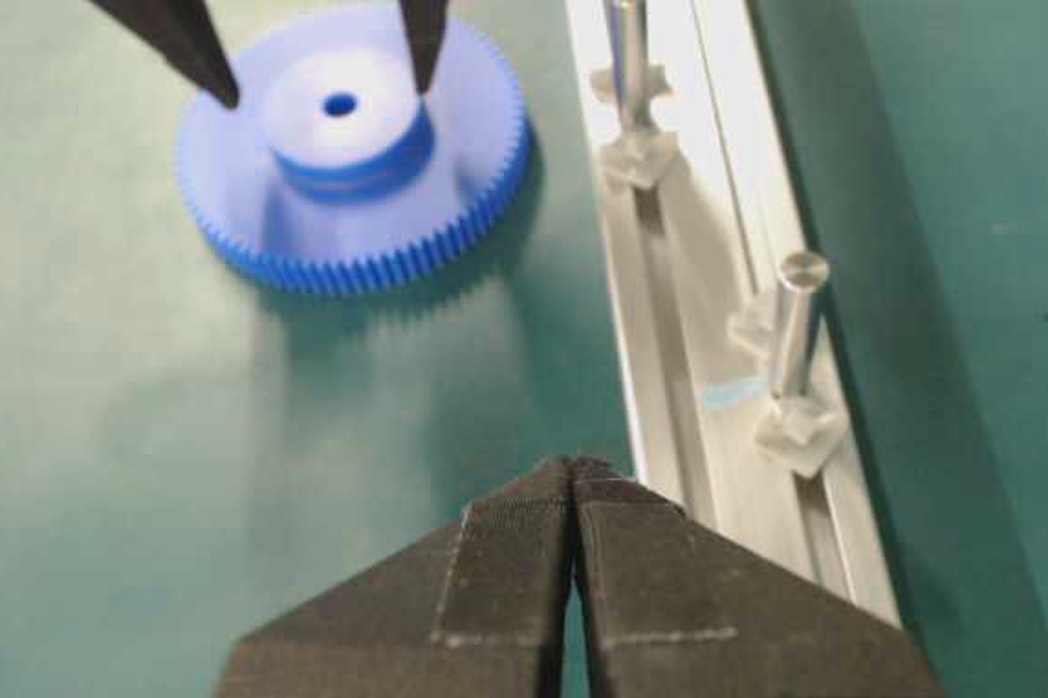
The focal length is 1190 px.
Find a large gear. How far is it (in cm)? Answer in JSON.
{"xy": [343, 184], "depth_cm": 37.6}
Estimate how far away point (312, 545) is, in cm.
34.0
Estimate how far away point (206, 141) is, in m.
0.395
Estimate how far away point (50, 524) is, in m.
0.352
